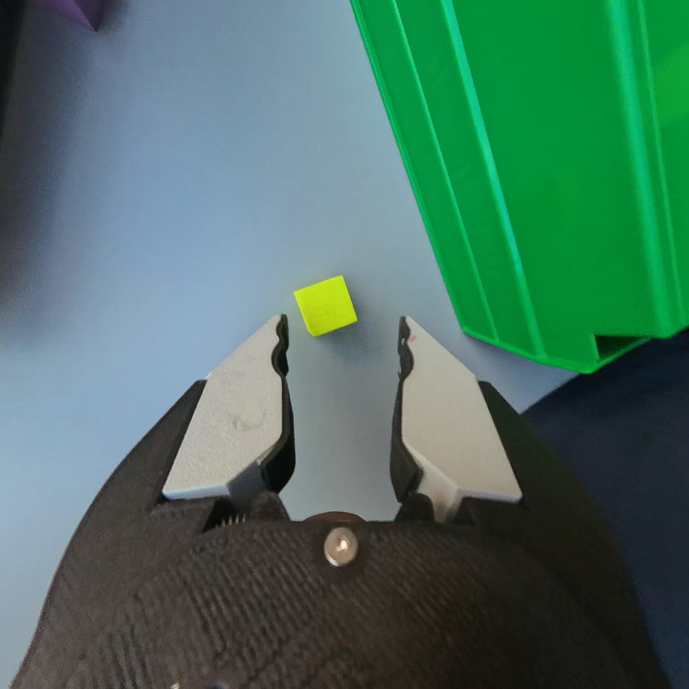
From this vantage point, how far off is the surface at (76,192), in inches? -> The surface at (76,192) sits 5.5 inches from the camera.
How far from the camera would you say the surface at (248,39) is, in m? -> The surface at (248,39) has a depth from the camera of 0.146 meters.
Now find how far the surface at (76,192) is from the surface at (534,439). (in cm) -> The straight-line distance between the surface at (534,439) and the surface at (76,192) is 21.4 centimeters.
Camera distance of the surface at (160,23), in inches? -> The surface at (160,23) appears at a camera distance of 5.4 inches.
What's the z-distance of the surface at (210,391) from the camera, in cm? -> The depth of the surface at (210,391) is 8.7 centimeters.
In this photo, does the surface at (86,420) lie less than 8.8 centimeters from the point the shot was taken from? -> nope
